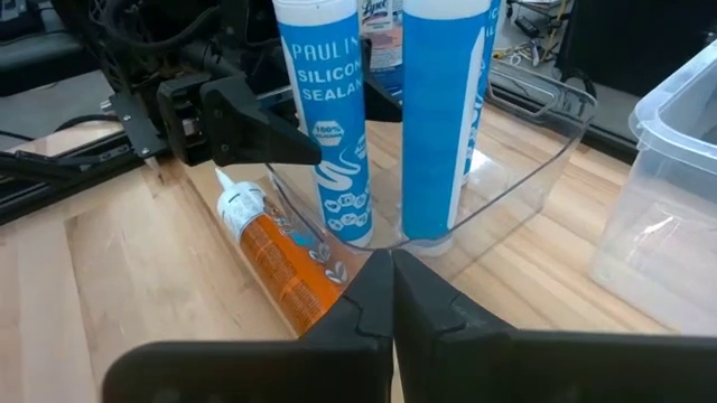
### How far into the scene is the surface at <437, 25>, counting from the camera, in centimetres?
I'd say 18.8 centimetres.

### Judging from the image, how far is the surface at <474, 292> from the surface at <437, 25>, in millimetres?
It comes to 208 millimetres.

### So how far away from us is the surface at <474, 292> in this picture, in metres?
Maybe 0.299 metres.

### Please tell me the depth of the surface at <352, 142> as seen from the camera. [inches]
Approximately 9.2 inches.

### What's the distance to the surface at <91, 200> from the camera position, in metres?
It's 0.426 metres away.

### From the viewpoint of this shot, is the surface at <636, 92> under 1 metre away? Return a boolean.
false

